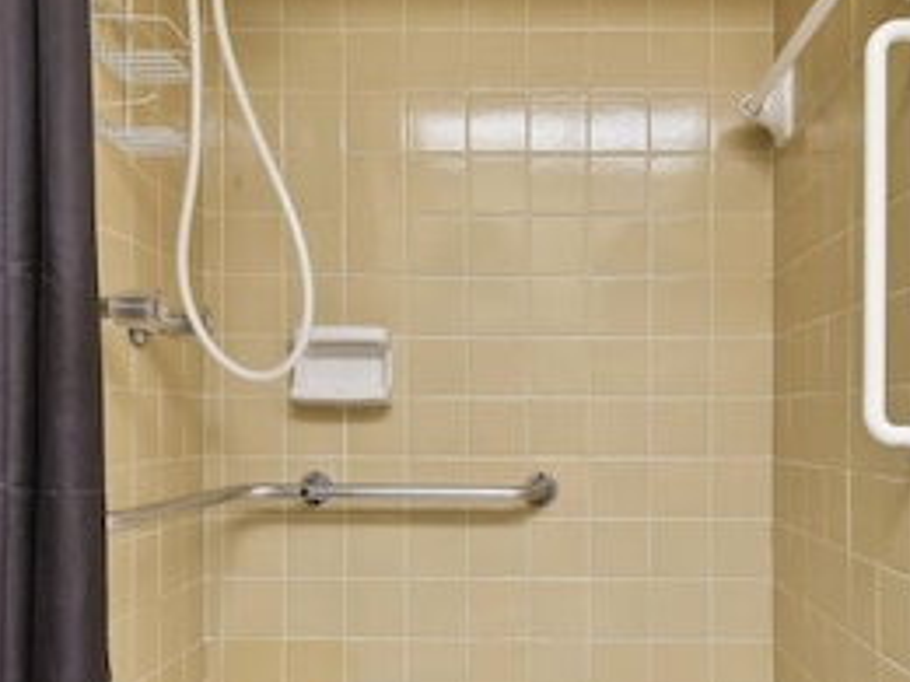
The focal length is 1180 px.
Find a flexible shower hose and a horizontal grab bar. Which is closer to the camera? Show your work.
Flexible shower hose: pixel (257, 145), depth ≈ 174.8 cm
Horizontal grab bar: pixel (341, 494), depth ≈ 199.2 cm
Depths: 174.8 < 199.2
Closer: flexible shower hose
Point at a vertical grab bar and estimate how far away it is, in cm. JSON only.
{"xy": [880, 239], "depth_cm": 124.9}
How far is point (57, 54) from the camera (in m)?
1.224
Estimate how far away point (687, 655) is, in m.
2.066
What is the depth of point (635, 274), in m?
2.080
